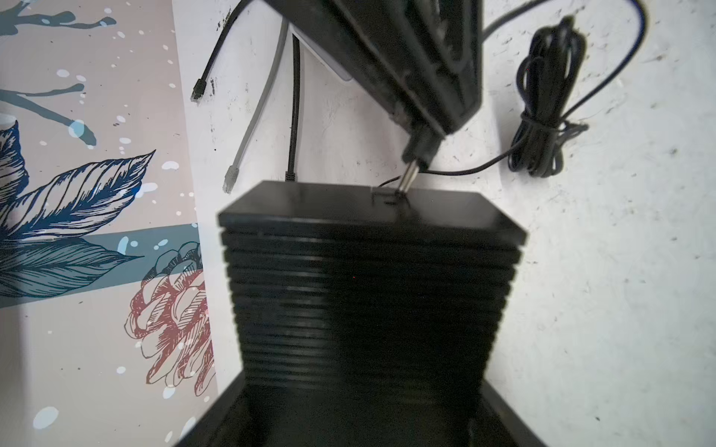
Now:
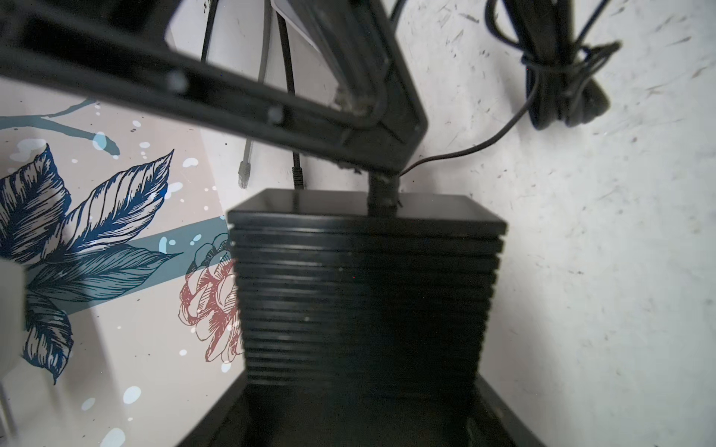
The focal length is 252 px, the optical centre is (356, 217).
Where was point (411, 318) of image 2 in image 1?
moved
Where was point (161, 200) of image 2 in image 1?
[131, 198]
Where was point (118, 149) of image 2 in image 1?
[94, 140]
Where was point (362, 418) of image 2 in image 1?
moved
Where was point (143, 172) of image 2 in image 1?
[117, 167]
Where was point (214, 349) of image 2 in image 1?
[158, 370]
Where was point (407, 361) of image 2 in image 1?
moved
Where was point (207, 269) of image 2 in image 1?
[167, 278]
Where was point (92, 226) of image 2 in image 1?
[45, 213]
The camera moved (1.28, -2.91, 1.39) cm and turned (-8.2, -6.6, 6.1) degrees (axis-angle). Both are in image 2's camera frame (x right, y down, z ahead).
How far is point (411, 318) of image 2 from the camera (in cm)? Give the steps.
Same point in image 1: it moved, so can't triangulate
Estimated depth ≈ 6.4 cm
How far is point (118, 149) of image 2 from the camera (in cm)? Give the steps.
Same point in image 1: (94, 140)
Lens distortion: small
Without the rotation = (94, 140) rotated by (8.2, 6.6, -6.1) degrees = (131, 135)
Disparity in y = 135 - 149 = -14 px
Pixels from centre = 135 - 217 = -82 px
Depth = (focal length × move down - pixels from centre × move ahead) / disparity = (252 × (-2.91) - (-82) × 1.39) / (-14) = (-733.32 - (-113.98)) / (-14) = -619.34 / (-14) = 44.2 cm
